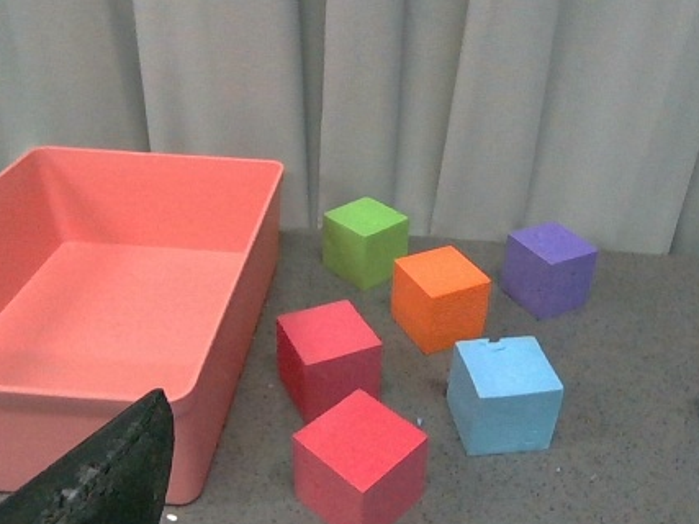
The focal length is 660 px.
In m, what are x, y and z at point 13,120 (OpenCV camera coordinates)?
(-0.371, -0.156, 0.746)

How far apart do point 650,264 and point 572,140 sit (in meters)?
0.163

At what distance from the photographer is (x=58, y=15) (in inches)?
25.74

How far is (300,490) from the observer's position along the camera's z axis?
41.3 cm

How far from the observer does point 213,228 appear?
678 mm

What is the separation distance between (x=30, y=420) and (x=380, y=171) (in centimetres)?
43.1

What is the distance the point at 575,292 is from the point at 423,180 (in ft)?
0.683

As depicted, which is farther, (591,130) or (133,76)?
(133,76)

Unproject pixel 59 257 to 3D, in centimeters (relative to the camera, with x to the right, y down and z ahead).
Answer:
(-29.3, -0.3, 67.5)

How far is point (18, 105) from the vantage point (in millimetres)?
735

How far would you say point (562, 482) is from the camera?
0.437 metres

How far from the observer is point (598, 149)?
65.8 centimetres

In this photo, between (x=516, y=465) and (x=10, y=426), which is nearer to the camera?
(x=10, y=426)

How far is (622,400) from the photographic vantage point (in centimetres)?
50.8

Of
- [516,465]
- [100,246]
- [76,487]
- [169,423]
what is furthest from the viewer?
[100,246]

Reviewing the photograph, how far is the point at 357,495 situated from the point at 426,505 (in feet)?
0.257

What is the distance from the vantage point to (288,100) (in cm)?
67.5

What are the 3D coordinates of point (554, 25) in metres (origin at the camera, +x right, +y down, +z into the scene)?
(0.188, -0.217, 0.601)

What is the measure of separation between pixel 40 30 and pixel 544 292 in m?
0.543

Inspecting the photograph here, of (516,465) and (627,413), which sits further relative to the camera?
(627,413)

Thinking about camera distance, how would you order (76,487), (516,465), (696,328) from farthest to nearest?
(696,328) → (516,465) → (76,487)

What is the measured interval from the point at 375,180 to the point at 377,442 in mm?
371

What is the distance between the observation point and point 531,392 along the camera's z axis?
1.411 feet
